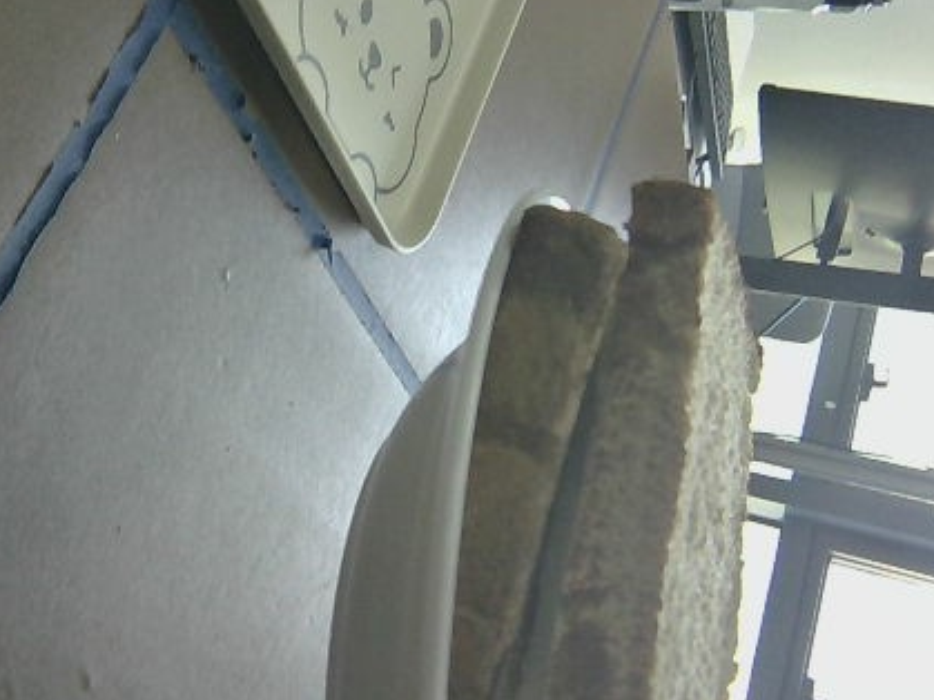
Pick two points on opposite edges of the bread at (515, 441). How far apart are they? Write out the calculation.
Actual size: about 8.1 cm
Opposite edges: (448, 684), (579, 214)
Apparent size = sqrt((579 - 448)^2 + (684 - 214)^2) = 488 px
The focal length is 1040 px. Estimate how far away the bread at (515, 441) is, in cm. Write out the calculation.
Depth = focal length * actual size / apparent size = 1040 * 8.1 / 488 = 17.3 cm
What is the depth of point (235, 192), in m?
0.324
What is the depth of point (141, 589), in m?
0.317
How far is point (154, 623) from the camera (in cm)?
32.5
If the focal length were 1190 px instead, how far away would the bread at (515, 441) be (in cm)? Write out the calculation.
Depth = focal length * actual size / apparent size = 1190 * 8.1 / 488 = 19.8 cm
